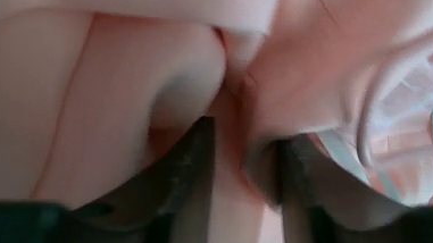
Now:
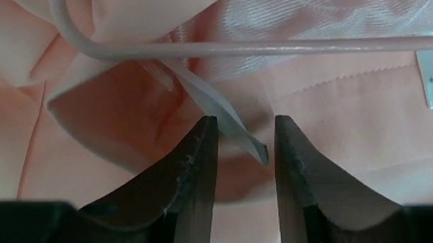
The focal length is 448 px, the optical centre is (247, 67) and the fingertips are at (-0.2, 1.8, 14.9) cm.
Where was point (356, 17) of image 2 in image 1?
[426, 97]
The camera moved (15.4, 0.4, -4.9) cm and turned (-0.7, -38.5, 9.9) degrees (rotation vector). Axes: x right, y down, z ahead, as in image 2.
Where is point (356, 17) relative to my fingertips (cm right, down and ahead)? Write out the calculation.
In image 1: (426, 97)
Lens distortion: small
Without the rotation = (426, 97) rotated by (0.7, 38.5, -9.9) degrees = (1035, 14)
Shift in x = 1035 - 356 = 679 px
Pixels from centre = 1035 - 247 = 788 px
Depth = (focal length * move right - pixels from centre * move ahead) / shift = (448 * 15.4 - 788 * (-4.9)) / 679 = (6899.2 - (-3861.2)) / 679 = 10760.4 / 679 = 15.8 cm
Right of the camera = (x - centre x) * depth / focal length = (356 - 247) * 15.8 / 448 = 3.8 cm
Down from the camera = (y - centre y) * depth / focal length = (17 - 67) * 15.8 / 448 = -1.8 cm
Offset = (right, down, depth) - fingertips = (3.8, -1.8, 15.8) - (-0.2, 1.8, 14.9) = (4.0, -3.6, 0.9) cm
Between the fingers? no
